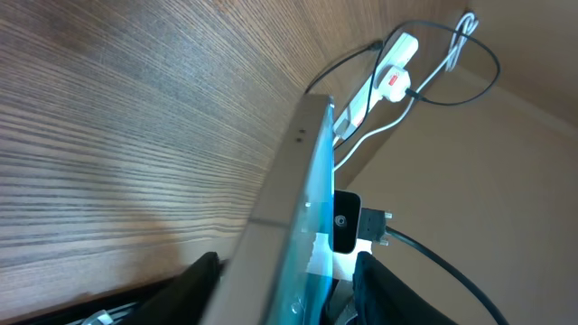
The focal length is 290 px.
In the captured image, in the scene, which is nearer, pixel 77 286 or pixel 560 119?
pixel 77 286

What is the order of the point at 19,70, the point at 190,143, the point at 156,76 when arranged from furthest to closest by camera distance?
the point at 190,143 > the point at 156,76 > the point at 19,70

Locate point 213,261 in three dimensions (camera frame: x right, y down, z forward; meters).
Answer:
(-0.023, 0.029, 0.087)

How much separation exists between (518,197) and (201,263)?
905 mm

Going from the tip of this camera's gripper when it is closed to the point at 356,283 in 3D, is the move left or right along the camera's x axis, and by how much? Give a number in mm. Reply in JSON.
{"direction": "right", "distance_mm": 22}

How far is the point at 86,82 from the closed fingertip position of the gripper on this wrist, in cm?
18.1

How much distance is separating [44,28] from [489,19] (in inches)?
30.34

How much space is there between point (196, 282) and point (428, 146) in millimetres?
881

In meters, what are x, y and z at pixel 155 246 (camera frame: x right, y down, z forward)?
(-0.168, 0.104, 0.365)

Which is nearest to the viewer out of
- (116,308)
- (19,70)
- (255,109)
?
(19,70)

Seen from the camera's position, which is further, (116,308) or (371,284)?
(116,308)

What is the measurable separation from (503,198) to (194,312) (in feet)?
2.950

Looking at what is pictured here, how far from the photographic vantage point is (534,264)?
0.711 m

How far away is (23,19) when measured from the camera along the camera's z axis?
14.8 cm

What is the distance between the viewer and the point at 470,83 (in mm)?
831

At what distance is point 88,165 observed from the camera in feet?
0.742

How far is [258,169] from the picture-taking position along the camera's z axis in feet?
1.410

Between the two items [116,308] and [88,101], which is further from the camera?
[116,308]

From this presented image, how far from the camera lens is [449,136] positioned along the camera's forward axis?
82.6 cm

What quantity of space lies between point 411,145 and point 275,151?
1.884 ft

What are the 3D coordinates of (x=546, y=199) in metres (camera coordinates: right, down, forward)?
(0.643, 0.090, 0.724)

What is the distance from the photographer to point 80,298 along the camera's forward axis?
325 millimetres

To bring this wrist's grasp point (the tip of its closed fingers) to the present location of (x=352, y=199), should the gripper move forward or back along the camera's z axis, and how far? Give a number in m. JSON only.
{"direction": "forward", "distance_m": 0.104}

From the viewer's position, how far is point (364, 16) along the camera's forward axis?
37.0 cm

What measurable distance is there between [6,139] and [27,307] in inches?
7.76

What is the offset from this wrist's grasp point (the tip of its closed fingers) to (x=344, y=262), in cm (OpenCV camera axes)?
(3.7, 3.1, 9.7)

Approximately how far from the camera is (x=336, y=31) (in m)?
0.347
